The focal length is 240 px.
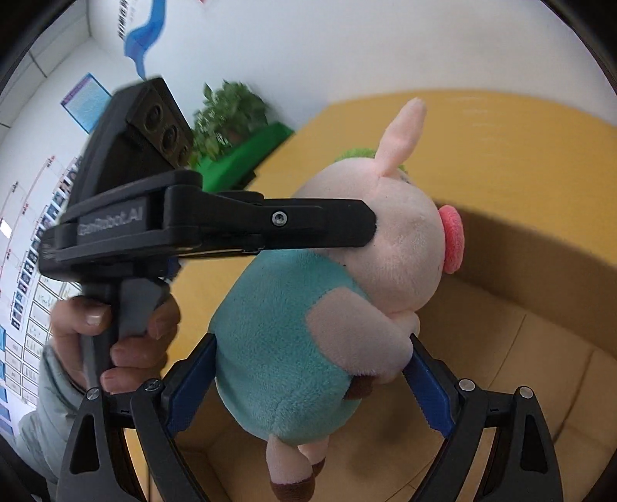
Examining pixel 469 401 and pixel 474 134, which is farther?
pixel 474 134

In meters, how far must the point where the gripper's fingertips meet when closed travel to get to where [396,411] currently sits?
0.138

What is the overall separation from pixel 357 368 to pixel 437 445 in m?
0.156

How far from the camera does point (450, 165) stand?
0.309 meters

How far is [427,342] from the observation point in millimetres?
205

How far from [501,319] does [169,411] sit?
0.846ft

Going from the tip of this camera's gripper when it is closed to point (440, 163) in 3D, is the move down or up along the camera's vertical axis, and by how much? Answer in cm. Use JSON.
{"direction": "up", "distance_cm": 21.0}

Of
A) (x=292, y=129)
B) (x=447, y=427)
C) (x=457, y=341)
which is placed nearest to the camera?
(x=447, y=427)

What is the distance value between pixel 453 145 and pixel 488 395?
16.84 inches

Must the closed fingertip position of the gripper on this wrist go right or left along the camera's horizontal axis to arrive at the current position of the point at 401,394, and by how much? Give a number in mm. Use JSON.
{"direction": "right", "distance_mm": 87}

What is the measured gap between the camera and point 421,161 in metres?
0.352

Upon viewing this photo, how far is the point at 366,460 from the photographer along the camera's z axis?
0.166 metres

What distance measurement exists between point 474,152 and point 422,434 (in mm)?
412

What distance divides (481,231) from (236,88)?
119.2 centimetres

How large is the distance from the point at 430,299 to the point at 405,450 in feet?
0.512

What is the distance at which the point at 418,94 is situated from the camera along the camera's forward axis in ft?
1.540

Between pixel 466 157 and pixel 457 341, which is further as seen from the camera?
pixel 466 157

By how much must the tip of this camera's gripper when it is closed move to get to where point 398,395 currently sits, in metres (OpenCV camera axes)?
(0.085, 0.084, 0.062)

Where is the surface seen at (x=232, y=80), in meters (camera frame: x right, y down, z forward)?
(-0.375, -0.922, 0.857)

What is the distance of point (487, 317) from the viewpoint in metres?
0.179

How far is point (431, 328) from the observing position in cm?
21.0

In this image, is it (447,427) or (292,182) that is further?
(292,182)

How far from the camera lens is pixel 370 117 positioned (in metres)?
0.563

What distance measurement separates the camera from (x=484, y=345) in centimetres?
16.8

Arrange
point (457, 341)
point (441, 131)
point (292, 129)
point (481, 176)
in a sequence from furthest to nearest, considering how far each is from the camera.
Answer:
point (292, 129), point (441, 131), point (481, 176), point (457, 341)

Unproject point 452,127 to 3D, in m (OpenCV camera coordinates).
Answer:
(0.294, -0.287, 0.356)

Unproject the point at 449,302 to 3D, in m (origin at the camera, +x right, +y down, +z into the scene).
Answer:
(0.145, 0.035, 0.212)
